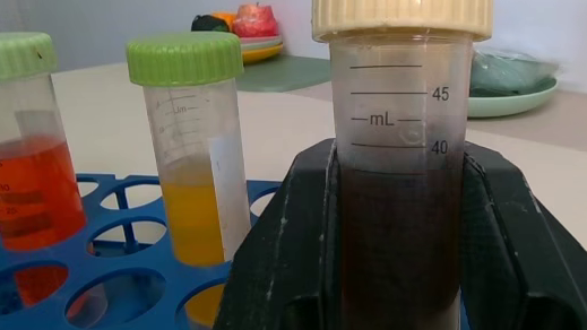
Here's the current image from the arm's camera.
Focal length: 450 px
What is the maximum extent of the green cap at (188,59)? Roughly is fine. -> Probably 0.03m.
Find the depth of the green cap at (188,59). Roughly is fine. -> Close to 0.12m.
